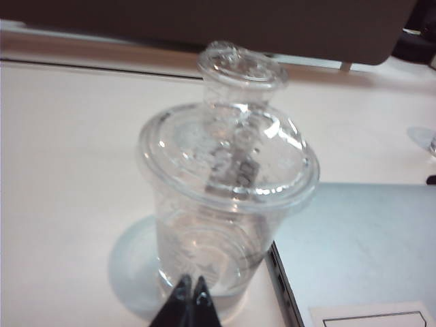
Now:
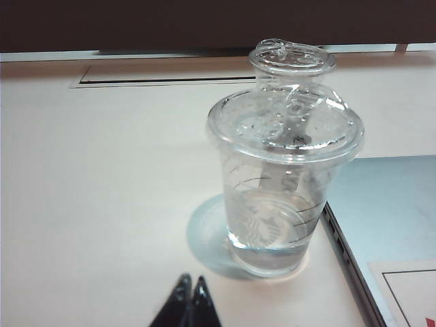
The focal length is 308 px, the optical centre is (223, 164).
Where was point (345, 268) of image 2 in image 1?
[285, 309]
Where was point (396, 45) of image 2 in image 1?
[340, 63]
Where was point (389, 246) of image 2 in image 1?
[331, 285]
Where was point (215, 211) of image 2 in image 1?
[145, 235]
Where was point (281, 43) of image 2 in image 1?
[233, 48]
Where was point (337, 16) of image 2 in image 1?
[289, 26]
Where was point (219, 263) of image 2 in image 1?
[143, 305]
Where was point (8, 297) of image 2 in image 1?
out of view
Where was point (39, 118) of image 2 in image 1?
out of view
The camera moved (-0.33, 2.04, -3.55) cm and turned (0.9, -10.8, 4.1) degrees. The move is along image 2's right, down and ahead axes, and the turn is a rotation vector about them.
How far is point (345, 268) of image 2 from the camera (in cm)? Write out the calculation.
In image 1: (285, 309)
Lens distortion: small
With the camera's turn undone = (285, 309) rotated by (-0.9, 10.8, -4.1) degrees = (361, 317)
Disparity in y = 317 - 268 = 49 px
Pixels from centre = 317 - 164 = 153 px
Depth = (focal length * move down - pixels from centre * move ahead) / disparity = (308 * 2.04 - 153 * (-3.55)) / 49 = (628.32 - (-543.15)) / 49 = 1171.47 / 49 = 23.9 cm
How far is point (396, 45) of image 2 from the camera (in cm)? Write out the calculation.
In image 1: (340, 63)
Lens distortion: small
With the camera's turn undone = (340, 63) rotated by (-0.9, 10.8, -4.1) degrees = (403, 48)
Disparity in x = 403 - 396 = 7 px, too small to triangulate
Depth ~ 73.9 cm
